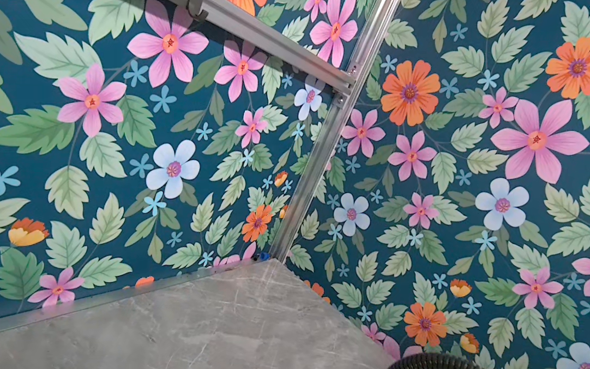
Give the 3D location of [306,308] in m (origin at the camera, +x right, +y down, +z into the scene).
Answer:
(0.024, 0.232, 0.709)

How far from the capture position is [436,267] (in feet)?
2.314

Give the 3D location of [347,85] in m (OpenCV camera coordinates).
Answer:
(0.110, -0.187, 0.774)

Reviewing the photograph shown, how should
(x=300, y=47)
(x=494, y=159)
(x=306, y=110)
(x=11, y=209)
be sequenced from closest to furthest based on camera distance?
(x=11, y=209) → (x=300, y=47) → (x=494, y=159) → (x=306, y=110)

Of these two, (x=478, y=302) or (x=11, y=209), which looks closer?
(x=11, y=209)

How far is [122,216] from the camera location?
0.537 meters

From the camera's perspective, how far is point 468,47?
68.4cm

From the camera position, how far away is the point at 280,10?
0.583 m

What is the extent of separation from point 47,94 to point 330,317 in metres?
0.556

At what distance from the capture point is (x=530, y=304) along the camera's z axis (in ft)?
2.002

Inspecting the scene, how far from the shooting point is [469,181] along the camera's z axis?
2.216 feet

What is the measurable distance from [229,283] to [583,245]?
2.042 ft

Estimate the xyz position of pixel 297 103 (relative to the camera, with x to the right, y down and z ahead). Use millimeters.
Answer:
(8, -140, 720)

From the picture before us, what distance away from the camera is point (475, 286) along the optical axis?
0.664m

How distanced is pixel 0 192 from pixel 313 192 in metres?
0.566

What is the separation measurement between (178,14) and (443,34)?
492 millimetres

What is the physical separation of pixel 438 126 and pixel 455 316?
1.162ft

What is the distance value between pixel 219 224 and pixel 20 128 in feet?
1.145

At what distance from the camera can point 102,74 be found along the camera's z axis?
0.441 metres

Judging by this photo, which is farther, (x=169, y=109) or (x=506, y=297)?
(x=506, y=297)

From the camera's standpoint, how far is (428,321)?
27.97 inches

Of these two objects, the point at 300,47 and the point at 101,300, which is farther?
the point at 300,47

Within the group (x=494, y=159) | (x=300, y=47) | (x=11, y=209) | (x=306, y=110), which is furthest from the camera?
(x=306, y=110)
